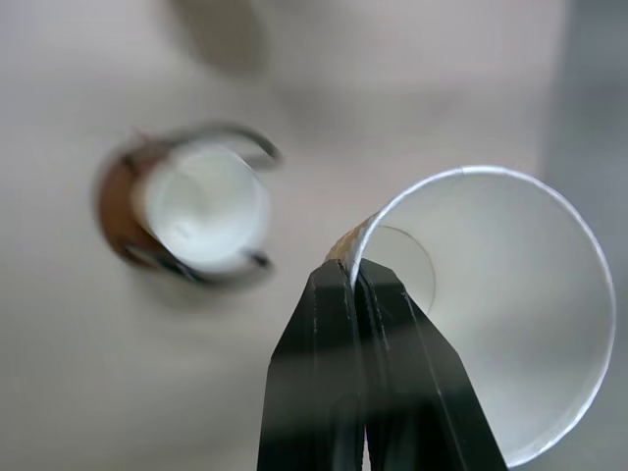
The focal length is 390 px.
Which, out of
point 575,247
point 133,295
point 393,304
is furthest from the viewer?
point 133,295

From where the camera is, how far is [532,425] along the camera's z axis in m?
0.086

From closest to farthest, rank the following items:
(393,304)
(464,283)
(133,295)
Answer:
(393,304)
(464,283)
(133,295)

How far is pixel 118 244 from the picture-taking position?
0.281 metres

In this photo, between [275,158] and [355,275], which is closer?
[355,275]

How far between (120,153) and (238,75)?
0.393 feet

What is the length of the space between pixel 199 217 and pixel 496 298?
0.240m

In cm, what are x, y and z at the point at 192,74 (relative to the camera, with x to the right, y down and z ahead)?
(-9.3, -13.0, 30.8)

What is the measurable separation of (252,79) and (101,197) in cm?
15.9

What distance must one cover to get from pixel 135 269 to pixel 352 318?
260 mm

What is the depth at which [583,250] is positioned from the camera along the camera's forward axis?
0.091 m

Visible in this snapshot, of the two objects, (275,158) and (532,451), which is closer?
(532,451)

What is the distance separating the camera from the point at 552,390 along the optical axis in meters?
0.091

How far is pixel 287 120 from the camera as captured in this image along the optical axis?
358mm

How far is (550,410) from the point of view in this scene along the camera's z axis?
8.8 centimetres

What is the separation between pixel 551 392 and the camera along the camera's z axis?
9.0 centimetres

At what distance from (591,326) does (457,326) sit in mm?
47

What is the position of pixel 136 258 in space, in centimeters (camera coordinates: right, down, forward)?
(-12.9, 1.7, 28.9)

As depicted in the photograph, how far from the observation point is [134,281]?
0.291m

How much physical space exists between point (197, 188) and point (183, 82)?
0.276 feet

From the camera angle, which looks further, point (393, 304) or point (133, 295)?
point (133, 295)

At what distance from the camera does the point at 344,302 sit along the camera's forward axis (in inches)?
2.83

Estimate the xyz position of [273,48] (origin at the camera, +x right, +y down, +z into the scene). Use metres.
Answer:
(-0.032, -0.169, 0.347)
